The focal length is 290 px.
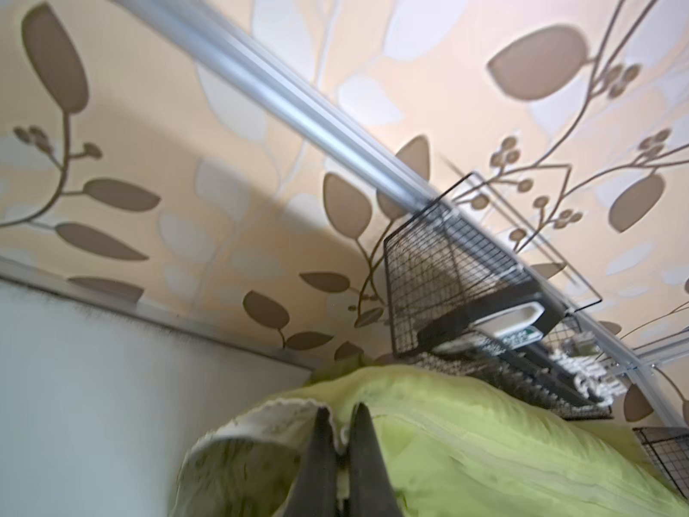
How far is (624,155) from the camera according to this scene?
33.1 centimetres

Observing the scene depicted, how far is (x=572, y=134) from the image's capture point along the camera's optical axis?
311 mm

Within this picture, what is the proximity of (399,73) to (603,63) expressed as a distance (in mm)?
191

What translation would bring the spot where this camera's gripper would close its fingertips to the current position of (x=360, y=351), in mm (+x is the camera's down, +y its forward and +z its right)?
(142, 543, 36)

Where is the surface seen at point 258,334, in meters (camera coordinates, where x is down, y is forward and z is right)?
(0.142, 0.575, -0.172)

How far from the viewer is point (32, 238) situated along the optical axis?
1.289ft

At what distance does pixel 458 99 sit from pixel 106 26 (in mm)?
318

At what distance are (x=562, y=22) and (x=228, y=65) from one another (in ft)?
0.944

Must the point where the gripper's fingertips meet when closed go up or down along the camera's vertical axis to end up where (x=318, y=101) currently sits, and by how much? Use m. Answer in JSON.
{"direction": "up", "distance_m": 0.187}

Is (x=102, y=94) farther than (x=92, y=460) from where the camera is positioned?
No

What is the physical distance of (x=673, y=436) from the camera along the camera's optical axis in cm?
55.1

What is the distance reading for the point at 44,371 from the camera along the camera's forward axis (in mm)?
363

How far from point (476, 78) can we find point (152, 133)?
0.330m

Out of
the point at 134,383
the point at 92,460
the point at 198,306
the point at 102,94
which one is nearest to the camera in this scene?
the point at 102,94

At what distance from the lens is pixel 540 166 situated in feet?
1.101

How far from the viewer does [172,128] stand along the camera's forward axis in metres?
0.299

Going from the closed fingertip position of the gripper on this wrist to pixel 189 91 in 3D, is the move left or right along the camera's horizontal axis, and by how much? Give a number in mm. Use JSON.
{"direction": "left", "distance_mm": 147}

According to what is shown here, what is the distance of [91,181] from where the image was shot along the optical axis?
0.338 metres

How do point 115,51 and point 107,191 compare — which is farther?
point 107,191

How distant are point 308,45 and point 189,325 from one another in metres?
0.454

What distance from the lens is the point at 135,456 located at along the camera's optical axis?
0.372 m

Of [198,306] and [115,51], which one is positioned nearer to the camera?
[115,51]

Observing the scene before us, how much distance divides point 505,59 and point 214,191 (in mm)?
331

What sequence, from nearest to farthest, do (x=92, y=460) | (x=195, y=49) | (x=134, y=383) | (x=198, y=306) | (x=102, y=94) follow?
(x=195, y=49) → (x=102, y=94) → (x=92, y=460) → (x=134, y=383) → (x=198, y=306)

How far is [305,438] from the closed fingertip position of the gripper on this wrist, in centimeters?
1.3

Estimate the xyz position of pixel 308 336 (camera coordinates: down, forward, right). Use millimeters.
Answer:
(149, 589, -75)

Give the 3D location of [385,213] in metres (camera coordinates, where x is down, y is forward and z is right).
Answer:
(-0.055, 0.377, 0.053)
